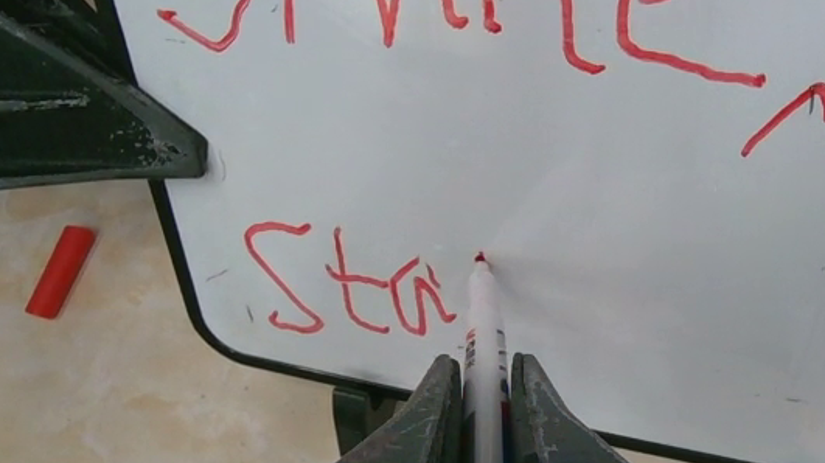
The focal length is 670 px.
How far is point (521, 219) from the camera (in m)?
0.193
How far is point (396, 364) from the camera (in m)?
0.237
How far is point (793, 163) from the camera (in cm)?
16.4
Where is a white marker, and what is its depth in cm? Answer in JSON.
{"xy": [488, 435], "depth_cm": 11.7}
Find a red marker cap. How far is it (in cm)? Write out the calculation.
Position in the image: (62, 268)
Endpoints: (39, 316), (83, 227)
Size in the image = √((83 − 39)² + (316 − 227)²) = 99 px
Actual size ≈ 4.2 cm
Depth = focal length × actual size / size in the image = 670 × 4.2 / 99 = 28.4 cm
